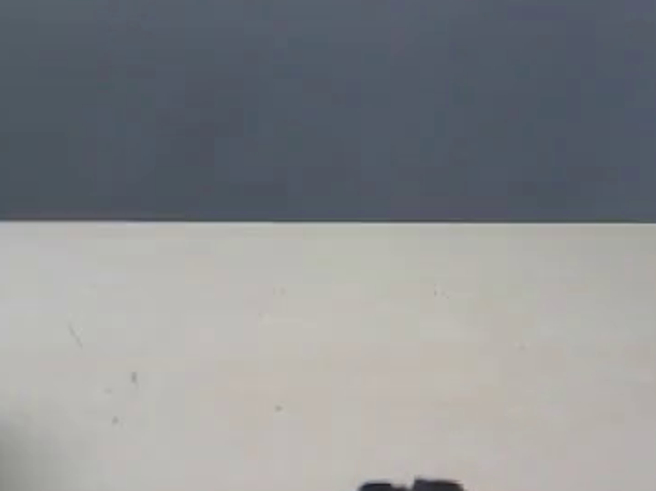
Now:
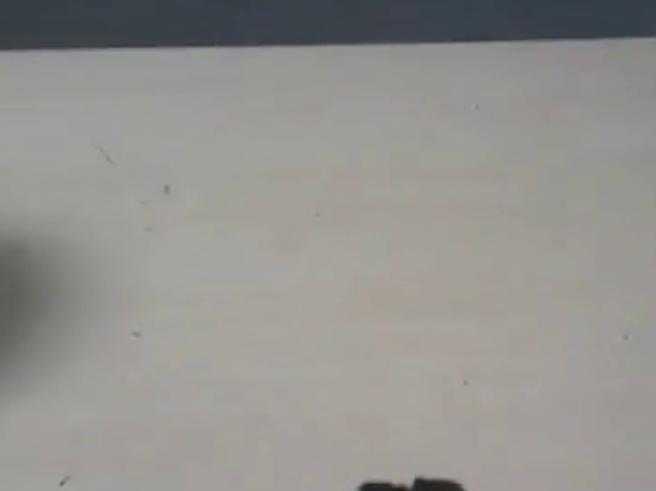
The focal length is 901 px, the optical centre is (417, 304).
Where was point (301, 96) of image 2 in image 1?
[268, 272]
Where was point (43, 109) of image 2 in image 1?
[16, 281]
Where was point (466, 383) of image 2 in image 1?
out of view
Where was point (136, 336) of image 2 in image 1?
out of view
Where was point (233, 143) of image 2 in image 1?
[201, 324]
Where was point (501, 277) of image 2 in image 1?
hidden
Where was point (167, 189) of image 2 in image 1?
[135, 375]
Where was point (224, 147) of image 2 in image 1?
[192, 328]
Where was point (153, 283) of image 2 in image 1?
[116, 482]
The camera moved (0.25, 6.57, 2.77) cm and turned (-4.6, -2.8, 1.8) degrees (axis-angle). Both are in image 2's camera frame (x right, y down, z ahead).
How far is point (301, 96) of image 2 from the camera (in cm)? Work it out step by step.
Match in image 1: (268, 272)
Lens distortion: small
With the camera's turn undone = (268, 272) rotated by (4.6, 2.8, -1.8) degrees = (310, 204)
Disparity in y = 204 - 96 = 108 px
Pixels from centre = 204 - 304 = -100 px
Depth = (focal length * move down - pixels from centre * move ahead) / disparity = (901 * 6.57 - (-100) * 2.77) / 108 = (5919.57 - (-277)) / 108 = 6196.57 / 108 = 57.4 cm
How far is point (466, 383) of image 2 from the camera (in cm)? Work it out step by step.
Match in image 1: out of view, so can't triangulate
Estimated depth: about 38.4 cm
